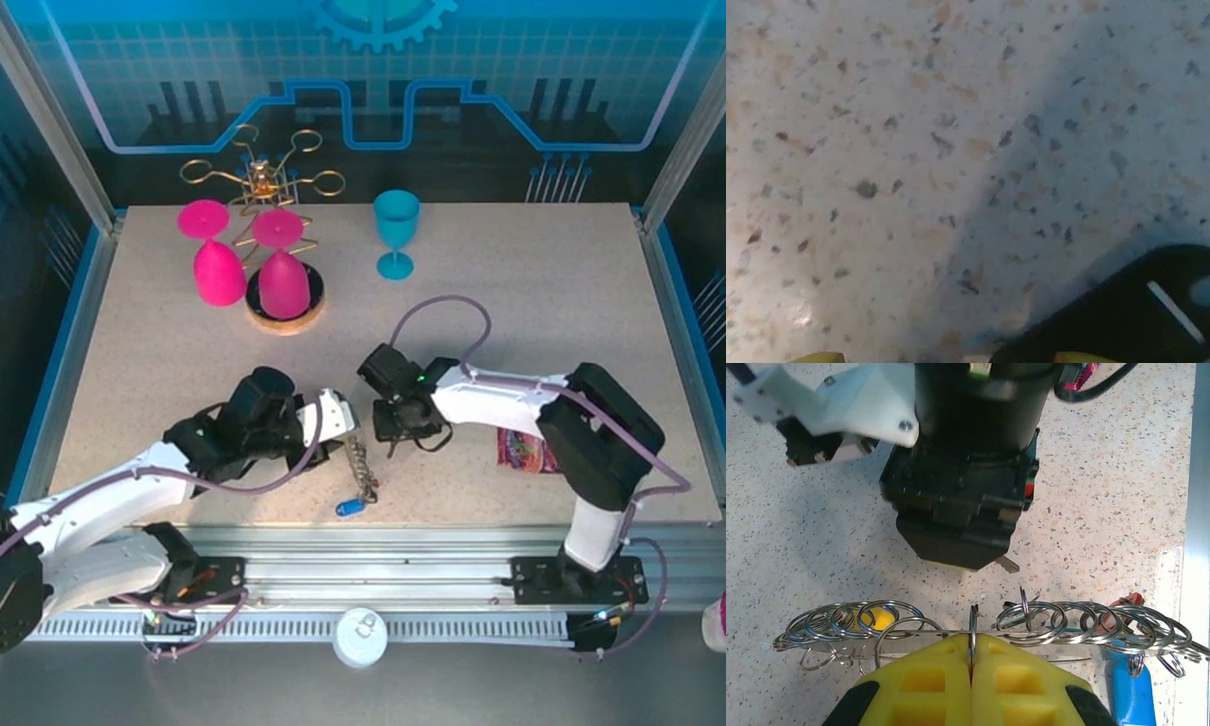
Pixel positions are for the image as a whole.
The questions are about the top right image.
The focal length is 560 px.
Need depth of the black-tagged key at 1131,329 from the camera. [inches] 3.6 inches
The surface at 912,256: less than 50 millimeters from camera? nope
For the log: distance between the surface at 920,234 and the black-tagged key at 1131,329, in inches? 1.5 inches
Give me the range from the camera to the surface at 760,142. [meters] 0.095 meters
